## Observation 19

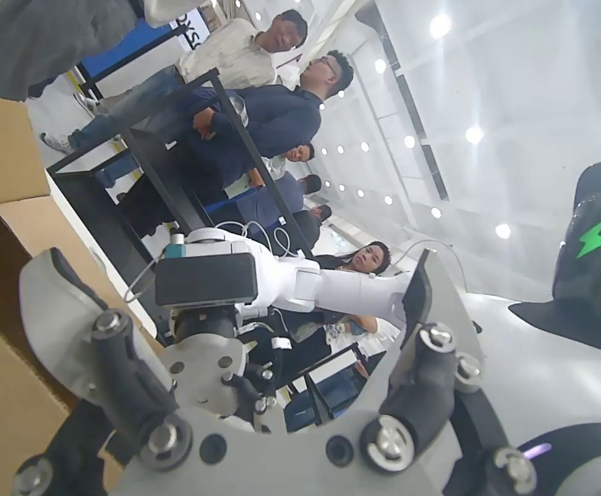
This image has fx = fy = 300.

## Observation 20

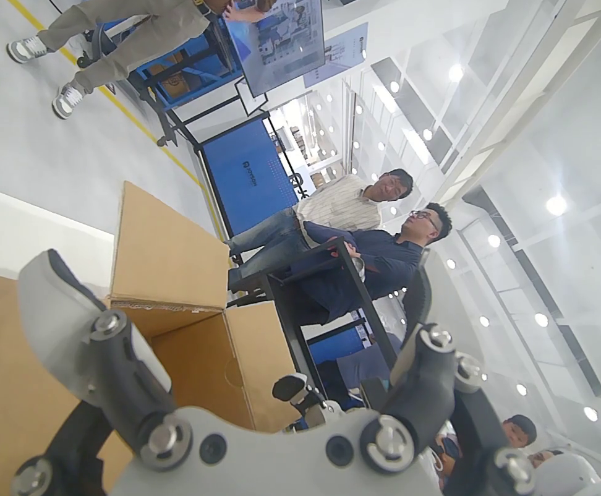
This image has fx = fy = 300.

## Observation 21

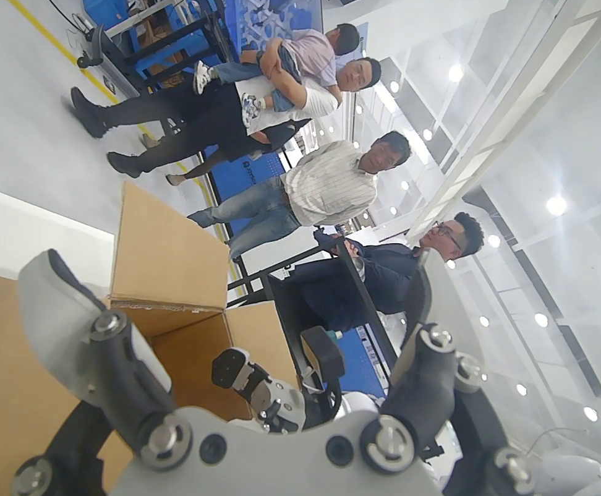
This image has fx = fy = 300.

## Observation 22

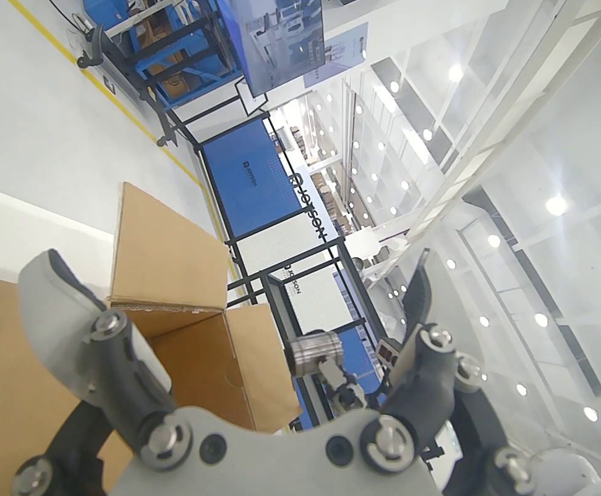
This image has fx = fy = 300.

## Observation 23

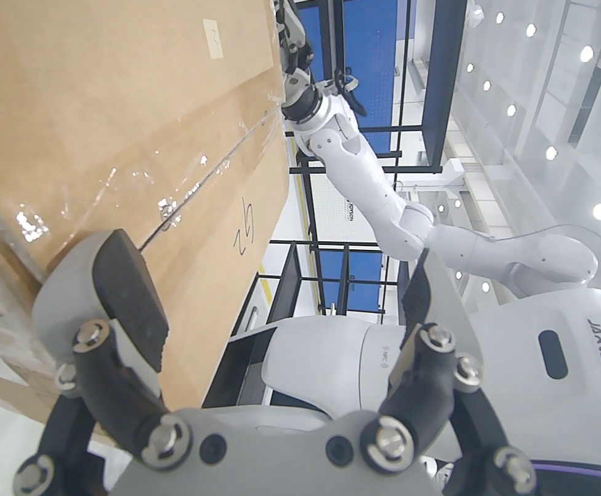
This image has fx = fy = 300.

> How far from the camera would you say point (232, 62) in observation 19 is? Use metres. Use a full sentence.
From the lens, point (232, 62) in observation 19 is about 1.57 metres away.
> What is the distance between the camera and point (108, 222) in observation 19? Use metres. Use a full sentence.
The camera sees point (108, 222) in observation 19 at a depth of 1.18 metres.
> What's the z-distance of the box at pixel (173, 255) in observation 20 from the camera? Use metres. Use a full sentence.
Measured from the camera, the box at pixel (173, 255) in observation 20 is 0.36 metres away.
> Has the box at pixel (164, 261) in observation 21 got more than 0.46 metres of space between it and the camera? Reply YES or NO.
NO
